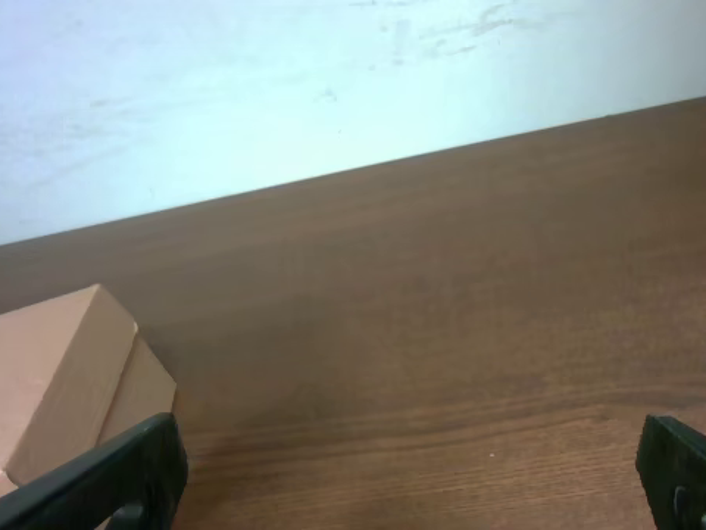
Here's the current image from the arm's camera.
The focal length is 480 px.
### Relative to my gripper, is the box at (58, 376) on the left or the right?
Left

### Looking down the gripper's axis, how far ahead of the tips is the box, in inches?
4.7 inches

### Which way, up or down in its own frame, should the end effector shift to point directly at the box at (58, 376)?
Down

